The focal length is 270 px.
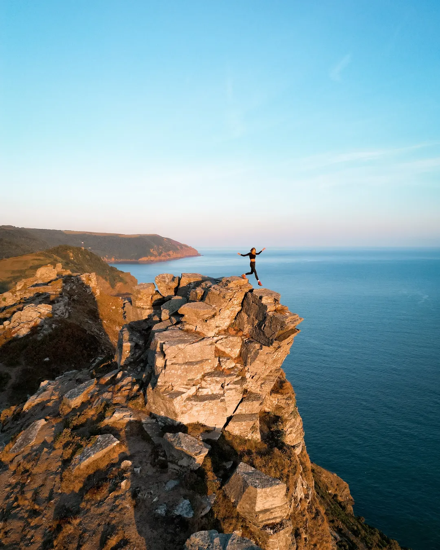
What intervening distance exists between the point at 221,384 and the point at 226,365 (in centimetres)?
139

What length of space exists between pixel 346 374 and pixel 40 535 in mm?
70014

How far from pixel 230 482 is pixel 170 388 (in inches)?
238

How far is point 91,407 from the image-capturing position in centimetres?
1825

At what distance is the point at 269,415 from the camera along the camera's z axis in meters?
20.6

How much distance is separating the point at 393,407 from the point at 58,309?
218 ft

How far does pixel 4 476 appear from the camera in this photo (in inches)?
587

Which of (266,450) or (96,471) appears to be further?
(266,450)

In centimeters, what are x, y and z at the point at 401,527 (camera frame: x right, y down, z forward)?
(2441, 3399, 3588)

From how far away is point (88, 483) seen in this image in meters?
13.4

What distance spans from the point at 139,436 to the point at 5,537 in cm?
644

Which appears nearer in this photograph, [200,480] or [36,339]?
[200,480]

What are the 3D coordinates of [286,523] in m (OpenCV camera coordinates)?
(3.17, 11.90, 12.79)

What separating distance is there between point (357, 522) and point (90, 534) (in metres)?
33.7

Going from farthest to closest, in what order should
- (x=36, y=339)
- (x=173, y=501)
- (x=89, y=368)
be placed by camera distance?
(x=36, y=339) → (x=89, y=368) → (x=173, y=501)

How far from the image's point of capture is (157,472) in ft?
45.5

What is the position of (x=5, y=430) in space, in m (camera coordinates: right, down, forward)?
(-16.59, 12.02, 20.64)

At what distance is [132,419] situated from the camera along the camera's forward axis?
660 inches

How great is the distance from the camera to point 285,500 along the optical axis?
12594 millimetres

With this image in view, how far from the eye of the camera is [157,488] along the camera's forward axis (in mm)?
12961

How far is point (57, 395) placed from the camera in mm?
22547

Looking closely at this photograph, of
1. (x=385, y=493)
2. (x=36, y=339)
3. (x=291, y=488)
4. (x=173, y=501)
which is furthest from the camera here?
(x=385, y=493)

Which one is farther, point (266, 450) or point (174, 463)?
point (266, 450)
